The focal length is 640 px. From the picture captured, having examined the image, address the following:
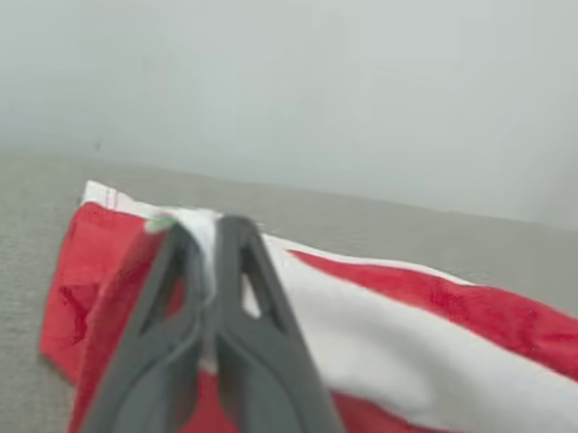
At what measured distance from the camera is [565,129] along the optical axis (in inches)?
32.91

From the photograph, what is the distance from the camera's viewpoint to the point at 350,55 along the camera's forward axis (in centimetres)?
64.6

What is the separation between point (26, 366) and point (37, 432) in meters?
0.027

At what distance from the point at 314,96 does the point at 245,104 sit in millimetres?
76

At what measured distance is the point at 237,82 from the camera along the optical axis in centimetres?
60.9

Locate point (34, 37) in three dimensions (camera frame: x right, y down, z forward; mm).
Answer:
(-212, -150, 502)

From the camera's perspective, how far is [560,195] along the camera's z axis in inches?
35.80

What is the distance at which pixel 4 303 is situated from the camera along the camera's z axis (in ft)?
0.795

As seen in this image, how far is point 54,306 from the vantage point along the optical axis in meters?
0.248

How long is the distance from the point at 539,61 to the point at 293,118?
0.300 meters

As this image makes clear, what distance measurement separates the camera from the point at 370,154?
736 millimetres

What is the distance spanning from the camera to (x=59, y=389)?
22.2 centimetres

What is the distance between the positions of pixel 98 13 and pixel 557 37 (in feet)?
1.682

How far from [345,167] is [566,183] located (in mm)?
346

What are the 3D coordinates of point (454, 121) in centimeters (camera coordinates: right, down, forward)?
(18.6, -10.9, 75.9)

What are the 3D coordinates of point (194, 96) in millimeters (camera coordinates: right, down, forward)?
(-91, -114, 599)

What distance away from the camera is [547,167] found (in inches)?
34.01
